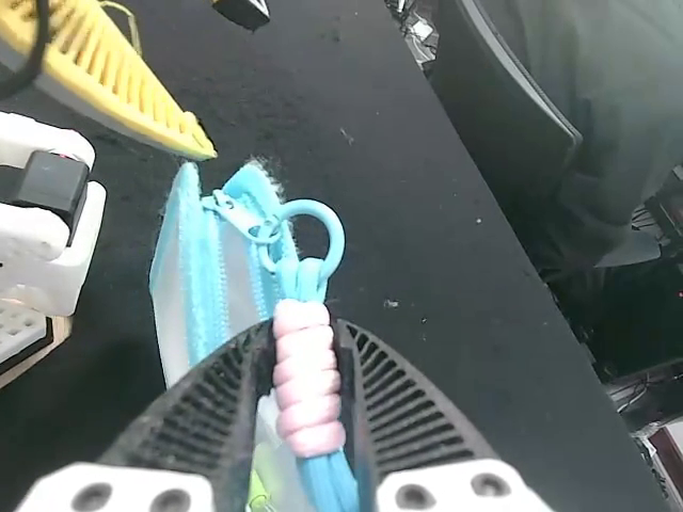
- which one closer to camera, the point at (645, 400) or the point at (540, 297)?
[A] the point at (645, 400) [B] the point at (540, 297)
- B
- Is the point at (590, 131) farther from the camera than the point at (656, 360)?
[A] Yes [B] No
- B
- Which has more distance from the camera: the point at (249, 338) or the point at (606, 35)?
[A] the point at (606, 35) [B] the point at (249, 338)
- A
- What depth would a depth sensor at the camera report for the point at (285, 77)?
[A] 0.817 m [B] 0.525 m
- B
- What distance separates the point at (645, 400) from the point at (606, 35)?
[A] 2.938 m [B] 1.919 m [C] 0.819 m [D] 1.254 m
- D
